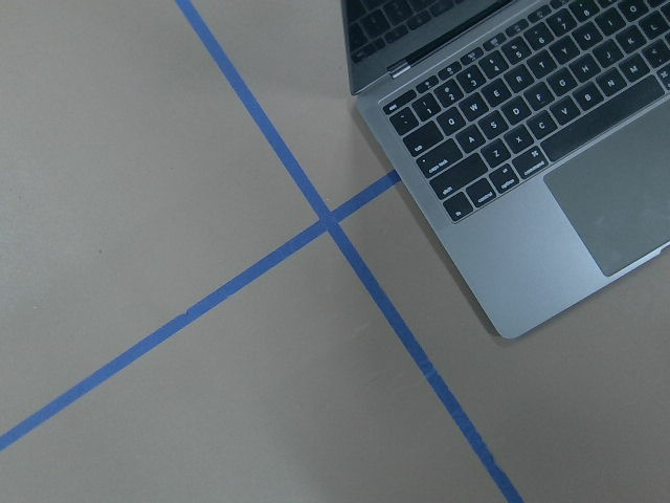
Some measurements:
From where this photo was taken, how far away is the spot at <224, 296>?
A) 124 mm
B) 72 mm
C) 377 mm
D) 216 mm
C) 377 mm
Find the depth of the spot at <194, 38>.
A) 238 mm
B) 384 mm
B) 384 mm
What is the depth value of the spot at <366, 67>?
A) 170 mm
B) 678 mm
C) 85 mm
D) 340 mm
D) 340 mm
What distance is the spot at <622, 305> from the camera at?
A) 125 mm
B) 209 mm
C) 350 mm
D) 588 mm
C) 350 mm
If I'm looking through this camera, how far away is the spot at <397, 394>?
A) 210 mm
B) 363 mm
B) 363 mm
